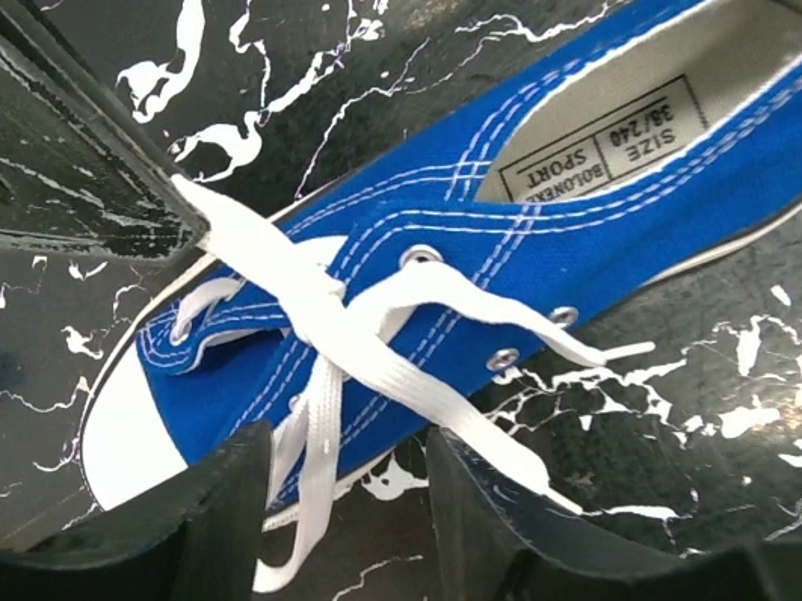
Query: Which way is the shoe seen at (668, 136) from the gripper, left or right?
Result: right
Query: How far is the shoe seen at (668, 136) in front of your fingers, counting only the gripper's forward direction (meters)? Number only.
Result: 0.059
